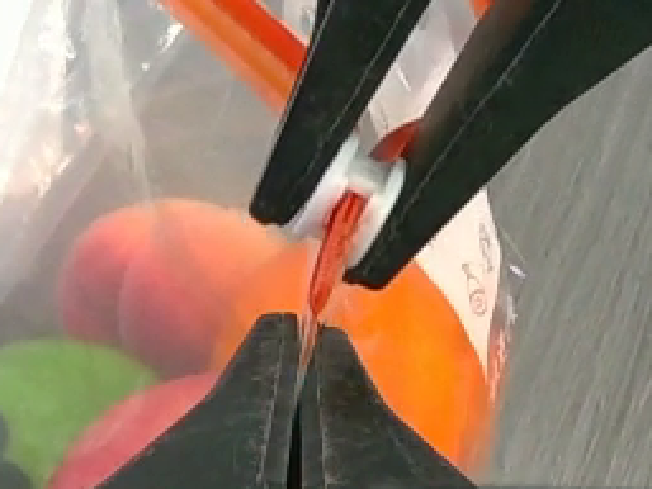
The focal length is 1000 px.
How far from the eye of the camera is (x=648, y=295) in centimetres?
45.8

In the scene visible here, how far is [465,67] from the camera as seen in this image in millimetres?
123

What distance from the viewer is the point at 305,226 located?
130 mm

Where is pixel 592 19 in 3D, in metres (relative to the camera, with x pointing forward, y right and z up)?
(0.105, 0.028, 0.024)

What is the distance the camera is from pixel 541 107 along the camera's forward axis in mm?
115

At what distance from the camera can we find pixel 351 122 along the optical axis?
123mm

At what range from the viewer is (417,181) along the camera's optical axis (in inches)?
4.90

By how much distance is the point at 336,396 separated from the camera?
110 mm

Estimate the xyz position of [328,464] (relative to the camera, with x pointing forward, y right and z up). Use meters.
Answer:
(0.090, 0.000, -0.020)

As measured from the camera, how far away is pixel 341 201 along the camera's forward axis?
0.411 feet

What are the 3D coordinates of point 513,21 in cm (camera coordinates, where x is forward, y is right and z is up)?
(11.3, 2.1, 2.5)

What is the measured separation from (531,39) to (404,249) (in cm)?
3.5

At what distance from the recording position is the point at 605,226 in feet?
1.560
